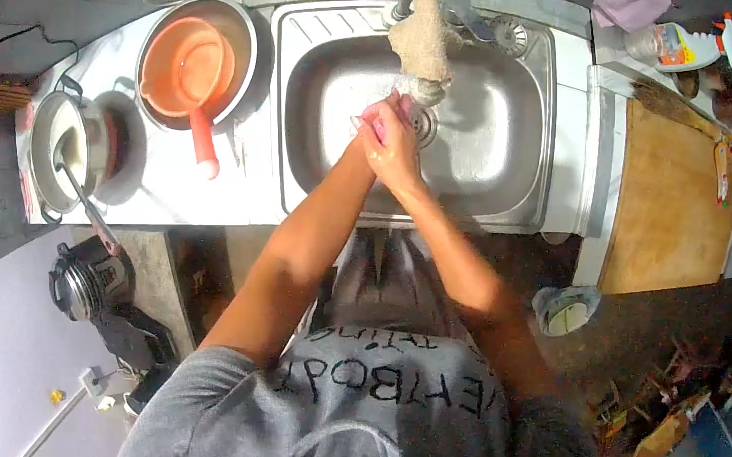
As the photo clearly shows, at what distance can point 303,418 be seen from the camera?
0.181 meters

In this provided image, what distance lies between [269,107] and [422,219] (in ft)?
1.098

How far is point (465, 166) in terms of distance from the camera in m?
0.669

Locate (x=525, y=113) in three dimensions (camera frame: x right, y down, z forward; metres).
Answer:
(0.358, -0.254, 0.599)

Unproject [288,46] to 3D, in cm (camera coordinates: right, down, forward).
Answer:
(-12.9, -32.1, 47.1)

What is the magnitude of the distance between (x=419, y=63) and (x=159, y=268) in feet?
3.484

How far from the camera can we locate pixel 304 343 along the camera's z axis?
0.250 metres

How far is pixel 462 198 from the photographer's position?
685mm

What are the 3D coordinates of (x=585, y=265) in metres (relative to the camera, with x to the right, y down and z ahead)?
(0.501, 0.080, 0.580)

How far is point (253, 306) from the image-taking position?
0.894 feet

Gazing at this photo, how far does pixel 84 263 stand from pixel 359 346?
3.354 ft

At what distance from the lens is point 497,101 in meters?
0.602

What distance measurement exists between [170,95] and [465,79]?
2.000ft

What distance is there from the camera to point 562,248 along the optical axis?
580 mm

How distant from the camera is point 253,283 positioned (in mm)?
302

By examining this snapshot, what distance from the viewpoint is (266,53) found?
0.474m
